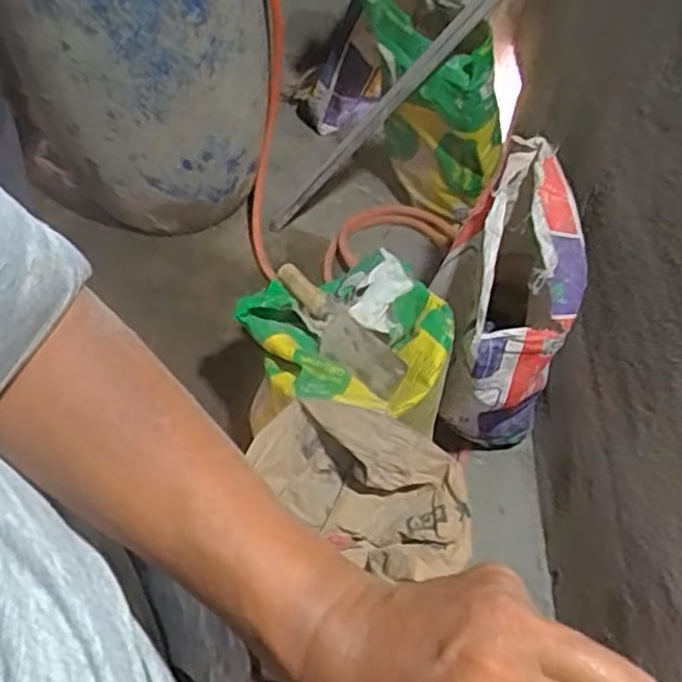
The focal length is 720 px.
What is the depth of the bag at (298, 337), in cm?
109.6
